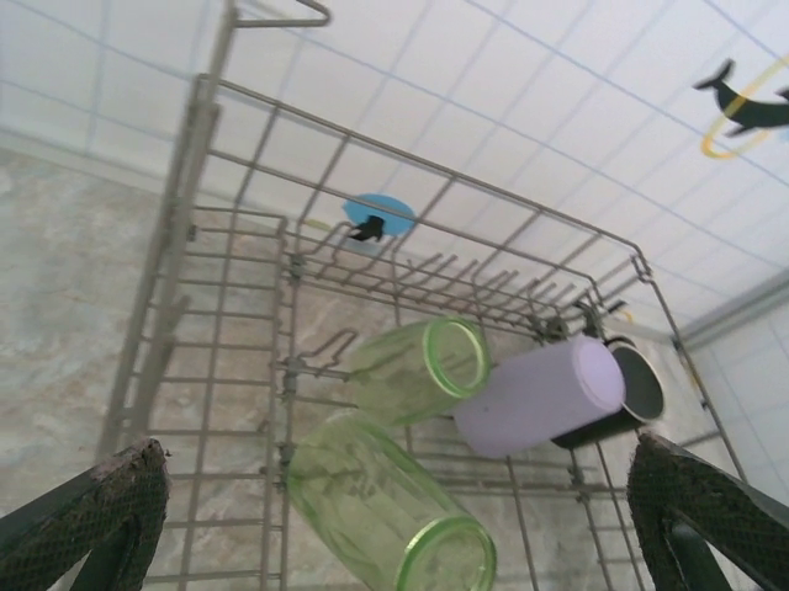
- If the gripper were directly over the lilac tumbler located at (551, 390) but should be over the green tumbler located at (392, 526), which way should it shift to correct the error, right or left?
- left
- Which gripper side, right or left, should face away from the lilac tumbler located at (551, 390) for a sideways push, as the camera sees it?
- left
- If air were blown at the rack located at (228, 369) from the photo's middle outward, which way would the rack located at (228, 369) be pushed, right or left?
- left
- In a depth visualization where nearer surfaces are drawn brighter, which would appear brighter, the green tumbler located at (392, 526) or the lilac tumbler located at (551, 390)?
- the green tumbler
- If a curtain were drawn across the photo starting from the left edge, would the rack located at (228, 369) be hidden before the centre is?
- yes
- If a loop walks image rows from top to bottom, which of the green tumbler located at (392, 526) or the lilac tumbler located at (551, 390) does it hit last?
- the green tumbler
